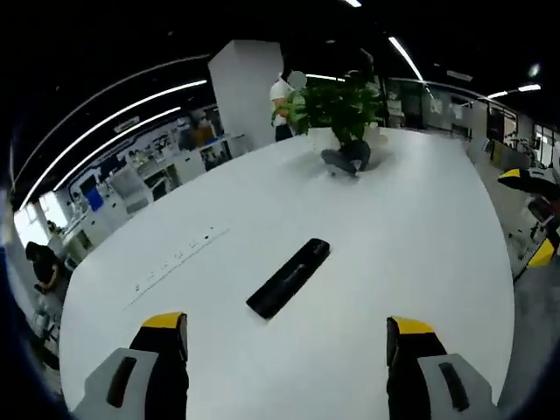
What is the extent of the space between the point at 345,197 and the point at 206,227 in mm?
332

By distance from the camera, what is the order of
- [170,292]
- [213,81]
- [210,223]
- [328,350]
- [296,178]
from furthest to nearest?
[213,81], [296,178], [210,223], [170,292], [328,350]

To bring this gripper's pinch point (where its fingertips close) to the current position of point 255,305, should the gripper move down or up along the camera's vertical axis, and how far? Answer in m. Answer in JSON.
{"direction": "down", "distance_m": 0.052}

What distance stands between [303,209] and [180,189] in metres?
0.63

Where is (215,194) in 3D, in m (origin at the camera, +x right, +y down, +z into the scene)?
(-0.242, -0.096, 0.567)

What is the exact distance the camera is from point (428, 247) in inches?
9.52

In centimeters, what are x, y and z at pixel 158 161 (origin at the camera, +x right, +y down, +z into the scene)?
(-198.4, -94.9, 217.3)

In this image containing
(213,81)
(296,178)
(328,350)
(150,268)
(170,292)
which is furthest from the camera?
(213,81)

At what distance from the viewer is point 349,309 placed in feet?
0.66

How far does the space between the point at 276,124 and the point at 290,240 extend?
132.1 cm

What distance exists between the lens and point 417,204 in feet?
1.11

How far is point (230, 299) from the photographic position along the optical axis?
24.1cm

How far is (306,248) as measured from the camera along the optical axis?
0.28 m

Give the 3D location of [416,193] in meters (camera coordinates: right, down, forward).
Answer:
(0.308, -0.074, 0.370)

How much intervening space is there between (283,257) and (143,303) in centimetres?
28.4

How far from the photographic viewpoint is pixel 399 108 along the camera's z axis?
11.021 feet

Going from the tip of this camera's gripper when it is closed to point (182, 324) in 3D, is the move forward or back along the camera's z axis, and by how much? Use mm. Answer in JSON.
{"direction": "back", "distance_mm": 41}

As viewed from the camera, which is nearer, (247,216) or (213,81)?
(247,216)

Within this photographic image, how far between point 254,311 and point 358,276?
0.15 m

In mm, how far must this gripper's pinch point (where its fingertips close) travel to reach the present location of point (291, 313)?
106

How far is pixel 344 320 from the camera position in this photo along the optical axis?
0.622 feet

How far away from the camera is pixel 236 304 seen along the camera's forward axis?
0.23m

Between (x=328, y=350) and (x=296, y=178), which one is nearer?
(x=328, y=350)

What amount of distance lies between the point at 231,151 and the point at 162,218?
8.622 ft

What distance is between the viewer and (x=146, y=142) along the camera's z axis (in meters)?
3.17

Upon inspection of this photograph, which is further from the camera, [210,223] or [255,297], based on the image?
[210,223]

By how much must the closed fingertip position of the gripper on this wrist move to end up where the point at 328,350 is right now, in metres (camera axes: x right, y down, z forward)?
(0.045, 0.087, 0.040)
